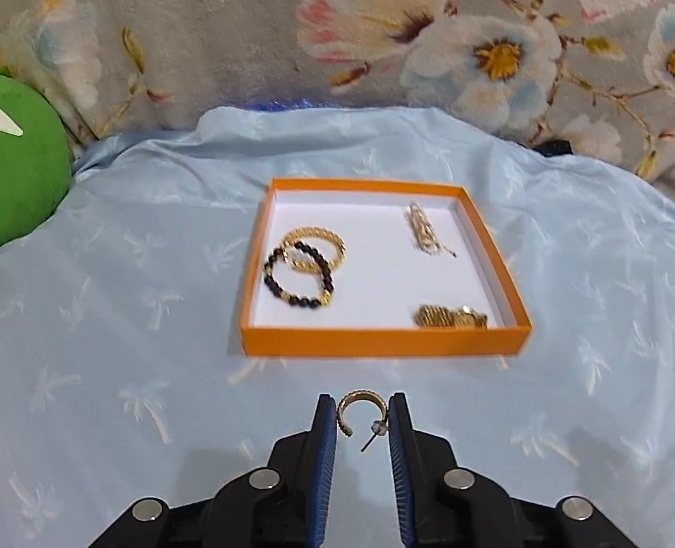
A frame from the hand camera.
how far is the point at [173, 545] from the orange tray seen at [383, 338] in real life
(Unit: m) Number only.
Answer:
0.203
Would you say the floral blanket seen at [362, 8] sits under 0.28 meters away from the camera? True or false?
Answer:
False
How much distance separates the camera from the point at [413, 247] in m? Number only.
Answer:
0.366
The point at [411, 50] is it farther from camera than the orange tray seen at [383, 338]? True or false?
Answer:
True
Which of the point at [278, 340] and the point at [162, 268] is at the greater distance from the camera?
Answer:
point at [162, 268]
